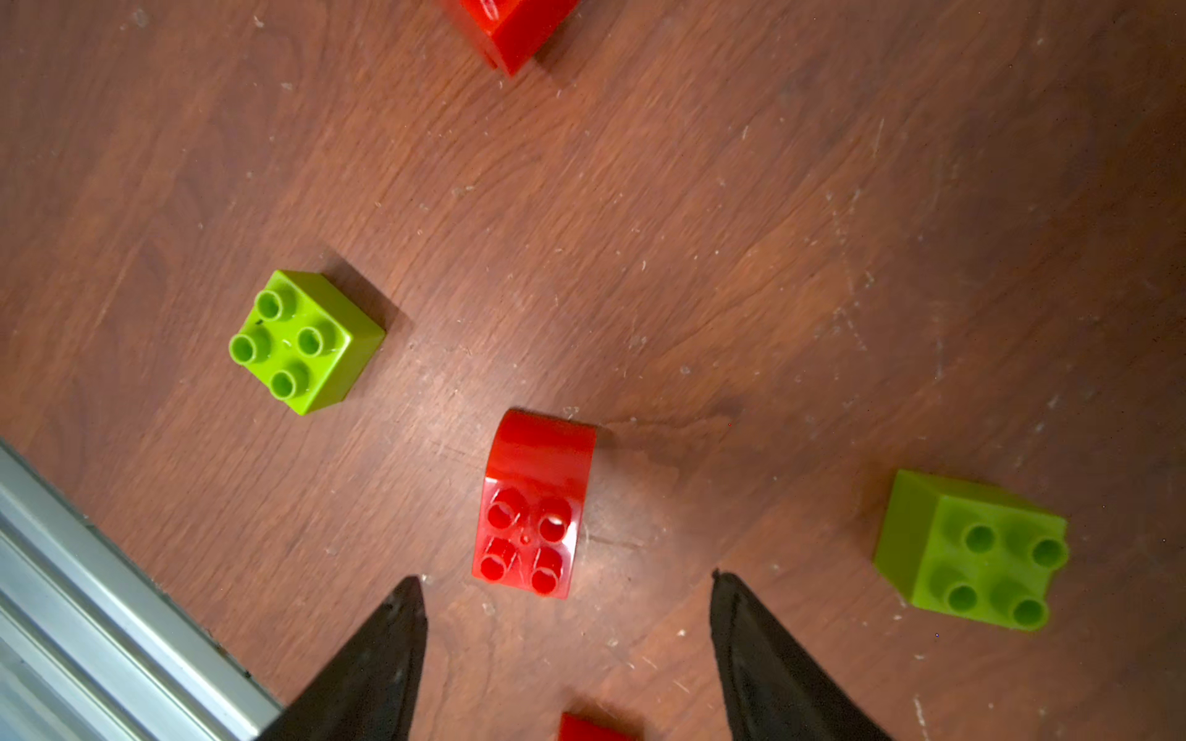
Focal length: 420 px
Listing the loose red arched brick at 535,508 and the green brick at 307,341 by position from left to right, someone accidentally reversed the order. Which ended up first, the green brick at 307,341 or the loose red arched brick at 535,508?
The loose red arched brick.
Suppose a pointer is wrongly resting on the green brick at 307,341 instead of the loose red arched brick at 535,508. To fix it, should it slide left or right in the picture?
Right.
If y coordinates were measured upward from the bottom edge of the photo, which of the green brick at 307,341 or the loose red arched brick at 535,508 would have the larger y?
The green brick.
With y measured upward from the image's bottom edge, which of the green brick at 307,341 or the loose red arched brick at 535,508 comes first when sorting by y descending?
The green brick.
